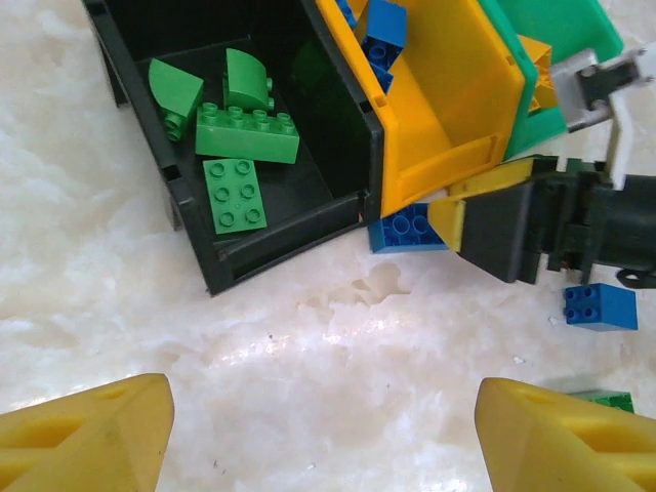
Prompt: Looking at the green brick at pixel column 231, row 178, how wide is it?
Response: 31mm

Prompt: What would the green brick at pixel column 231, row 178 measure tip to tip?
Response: 47mm

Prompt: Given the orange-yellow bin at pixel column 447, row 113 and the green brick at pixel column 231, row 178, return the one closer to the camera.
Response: the green brick

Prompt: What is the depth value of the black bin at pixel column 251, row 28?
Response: 289mm

